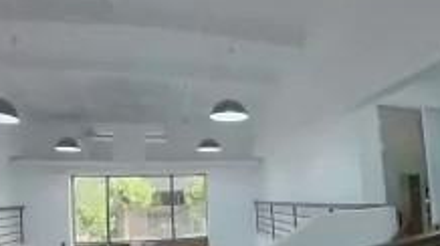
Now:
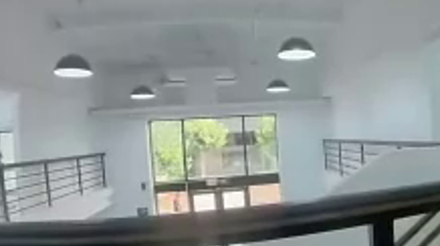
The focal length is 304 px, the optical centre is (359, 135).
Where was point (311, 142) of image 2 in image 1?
[242, 203]
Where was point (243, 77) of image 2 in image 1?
[173, 136]
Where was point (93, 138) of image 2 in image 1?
[14, 189]
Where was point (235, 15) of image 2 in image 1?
[169, 72]
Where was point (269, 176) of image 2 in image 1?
[197, 239]
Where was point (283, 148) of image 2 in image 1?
[212, 209]
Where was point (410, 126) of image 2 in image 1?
[341, 188]
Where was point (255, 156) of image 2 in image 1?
[182, 217]
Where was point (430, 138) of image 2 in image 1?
[361, 199]
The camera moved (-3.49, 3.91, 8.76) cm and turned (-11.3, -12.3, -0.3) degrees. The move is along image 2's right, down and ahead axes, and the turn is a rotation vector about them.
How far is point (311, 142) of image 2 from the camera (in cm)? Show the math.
Same point in image 1: (242, 203)
Lens distortion: too large to triangulate
Depth ≈ 683.6 cm
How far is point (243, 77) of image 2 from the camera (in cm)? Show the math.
Same point in image 1: (173, 136)
Lens distortion: too large to triangulate
Depth ≈ 615.2 cm
